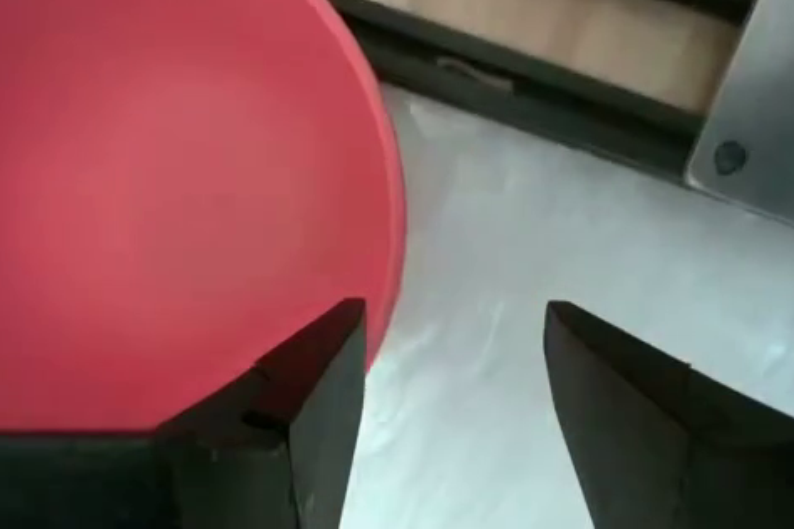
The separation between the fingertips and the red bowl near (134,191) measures 14.7 cm.
